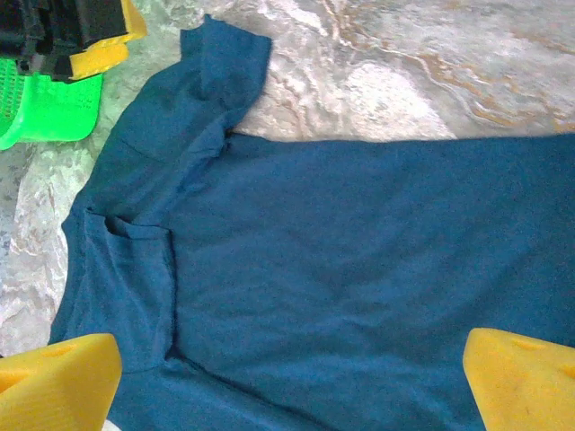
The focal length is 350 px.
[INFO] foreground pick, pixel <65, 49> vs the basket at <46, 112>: pixel <65, 49>
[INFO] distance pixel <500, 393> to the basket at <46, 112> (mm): 480
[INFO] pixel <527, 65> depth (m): 0.213
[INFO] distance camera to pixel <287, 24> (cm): 31.3
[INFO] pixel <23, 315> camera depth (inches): 20.7
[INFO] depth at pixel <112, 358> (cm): 9.2
